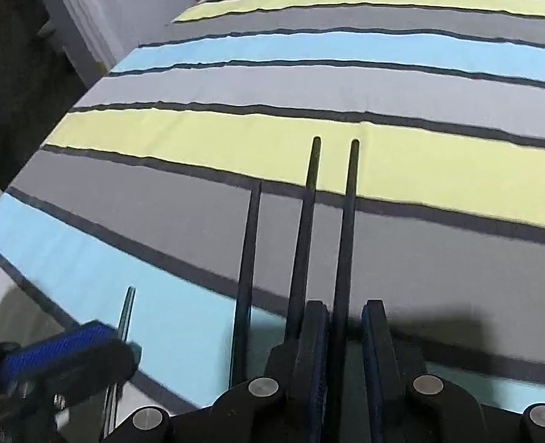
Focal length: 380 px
Which is farther from the spot the photo was taken from, the spot at (542,198) or the spot at (161,108)?

The spot at (161,108).

What's the distance from my viewpoint to the spot at (338,51)?

About 23.2 cm.

Is the spot at (33,94) more in the foreground than the spot at (526,256)? True or false?

False.

